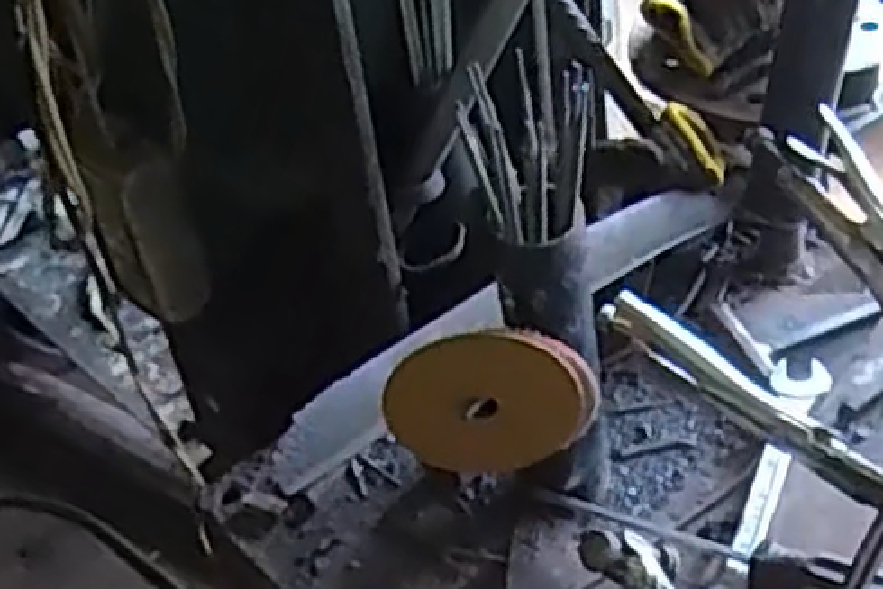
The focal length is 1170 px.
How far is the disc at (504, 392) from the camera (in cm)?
62.4
